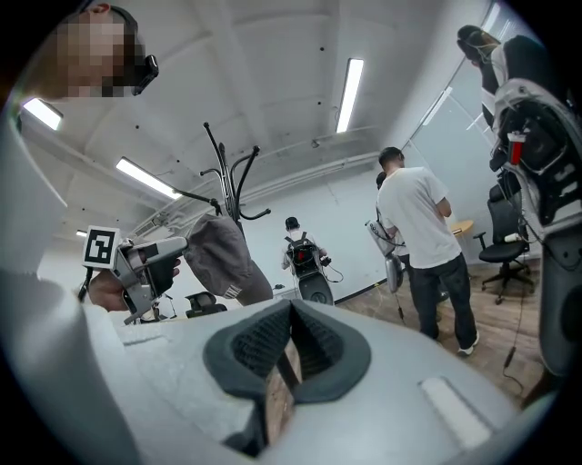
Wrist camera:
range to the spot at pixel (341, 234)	300cm
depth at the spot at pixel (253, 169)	310cm
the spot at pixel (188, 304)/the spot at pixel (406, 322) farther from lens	The spot at pixel (188, 304)
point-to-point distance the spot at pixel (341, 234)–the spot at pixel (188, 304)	431cm
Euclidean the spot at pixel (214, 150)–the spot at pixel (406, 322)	438cm
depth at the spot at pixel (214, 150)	251cm
